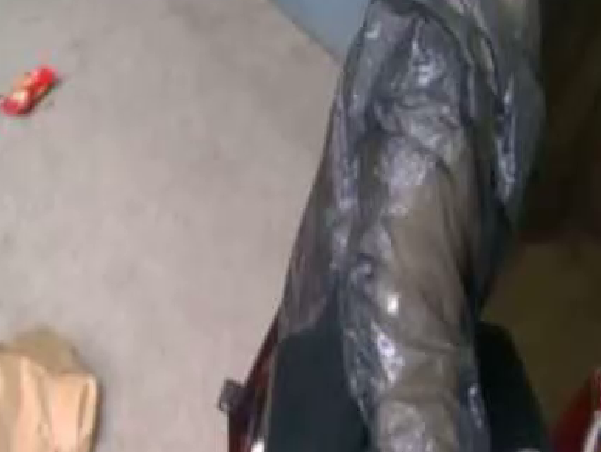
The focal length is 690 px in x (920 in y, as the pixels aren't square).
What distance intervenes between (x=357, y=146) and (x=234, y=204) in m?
0.659

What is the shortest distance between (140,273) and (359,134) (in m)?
0.637

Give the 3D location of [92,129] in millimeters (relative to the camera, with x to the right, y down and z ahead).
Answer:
(-276, -94, 929)

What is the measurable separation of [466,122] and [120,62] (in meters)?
0.947

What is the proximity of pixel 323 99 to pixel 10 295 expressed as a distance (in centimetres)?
41.3

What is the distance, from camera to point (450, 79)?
13.5 cm

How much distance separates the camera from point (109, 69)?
1.011 meters

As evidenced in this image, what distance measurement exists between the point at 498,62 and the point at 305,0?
2.807 ft

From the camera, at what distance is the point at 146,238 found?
30.82 inches

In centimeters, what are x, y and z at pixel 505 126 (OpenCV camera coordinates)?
(3.9, -1.4, 13.1)

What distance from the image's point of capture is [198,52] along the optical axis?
1003 mm

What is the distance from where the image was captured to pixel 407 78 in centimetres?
13.8

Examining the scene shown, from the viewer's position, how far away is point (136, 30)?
106.6 cm

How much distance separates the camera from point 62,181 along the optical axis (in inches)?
34.23

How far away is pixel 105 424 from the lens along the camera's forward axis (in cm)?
63.5

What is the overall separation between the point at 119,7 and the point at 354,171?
1.051 metres

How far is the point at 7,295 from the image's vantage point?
759mm

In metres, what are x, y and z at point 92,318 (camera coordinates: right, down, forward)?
(-0.216, 0.073, 0.719)
